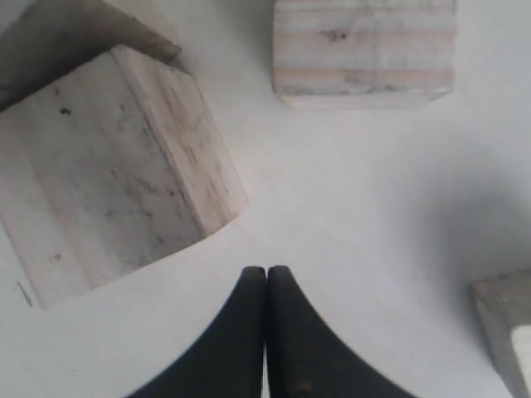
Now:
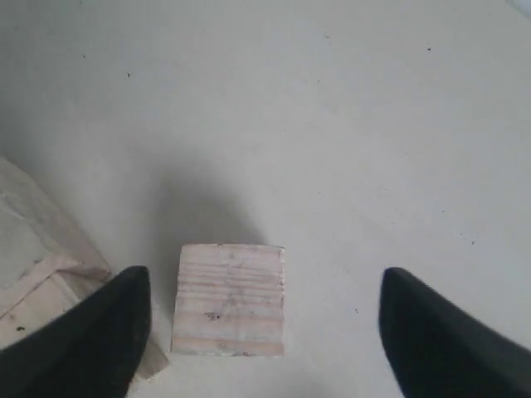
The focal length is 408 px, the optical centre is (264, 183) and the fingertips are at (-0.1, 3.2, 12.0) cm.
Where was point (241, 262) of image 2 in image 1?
out of view
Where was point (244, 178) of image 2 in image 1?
out of view
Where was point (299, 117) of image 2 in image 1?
out of view
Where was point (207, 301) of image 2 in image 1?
[325, 13]
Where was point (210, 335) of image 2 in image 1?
[331, 64]
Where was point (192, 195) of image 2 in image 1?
out of view
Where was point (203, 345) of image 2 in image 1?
[322, 79]
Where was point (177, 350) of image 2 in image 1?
[284, 88]
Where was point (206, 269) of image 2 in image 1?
out of view
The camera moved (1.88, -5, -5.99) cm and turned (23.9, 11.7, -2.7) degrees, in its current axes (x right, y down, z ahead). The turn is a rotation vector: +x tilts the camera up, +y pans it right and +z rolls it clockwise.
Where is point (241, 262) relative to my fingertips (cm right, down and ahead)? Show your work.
Match in image 1: out of view, so can't triangulate
Depth by eye ~ 19.3 cm
Right of the camera = (x - centre x) * depth / focal length = (241 - 264) * 19.3 / 408 = -1.1 cm
Down from the camera = (y - centre y) * depth / focal length = (262 - 183) * 19.3 / 408 = 3.7 cm
Offset = (right, down, depth) - fingertips = (-1.1, 3.7, 19.3) - (-0.1, 3.2, 12.0) = (-1.0, 0.5, 7.3) cm
Between the fingers? no
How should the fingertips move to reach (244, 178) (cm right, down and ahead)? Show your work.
Match in image 1: out of view, so can't triangulate
Depth by eye ~ 25.9 cm
Right of the camera = (x - centre x) * depth / focal length = (244 - 264) * 25.9 / 408 = -1.3 cm
Down from the camera = (y - centre y) * depth / focal length = (178 - 183) * 25.9 / 408 = -0.3 cm
Offset = (right, down, depth) - fingertips = (-1.3, -0.3, 25.9) - (-0.1, 3.2, 12.0) = (-1.2, -3.5, 13.9) cm
Between the fingers? no
